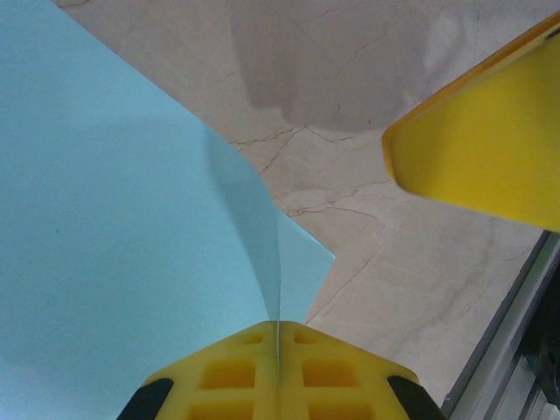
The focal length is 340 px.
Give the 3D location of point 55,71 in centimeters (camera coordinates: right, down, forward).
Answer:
(-6.8, -4.3, 10.5)

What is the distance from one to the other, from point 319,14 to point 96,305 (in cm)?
15.5

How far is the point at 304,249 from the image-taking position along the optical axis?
0.15 m

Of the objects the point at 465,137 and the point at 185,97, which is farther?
the point at 185,97

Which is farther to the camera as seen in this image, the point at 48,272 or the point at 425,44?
the point at 425,44

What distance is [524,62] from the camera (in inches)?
2.25

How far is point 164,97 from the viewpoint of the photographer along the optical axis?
12.2 cm

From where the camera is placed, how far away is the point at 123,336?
0.11 metres

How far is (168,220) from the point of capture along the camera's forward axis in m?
0.12

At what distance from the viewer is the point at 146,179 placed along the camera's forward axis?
0.380 feet

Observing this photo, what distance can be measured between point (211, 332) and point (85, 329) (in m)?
0.04

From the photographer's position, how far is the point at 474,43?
23.0 centimetres

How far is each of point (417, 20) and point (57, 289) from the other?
0.736 feet

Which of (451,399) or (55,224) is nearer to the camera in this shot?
(55,224)

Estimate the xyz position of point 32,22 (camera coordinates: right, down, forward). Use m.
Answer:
(-0.074, -0.057, 0.103)

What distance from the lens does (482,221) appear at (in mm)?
215

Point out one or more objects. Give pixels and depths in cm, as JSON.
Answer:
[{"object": "sheet", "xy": [105, 228], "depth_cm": 10.8}]

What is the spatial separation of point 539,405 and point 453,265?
5.09 inches
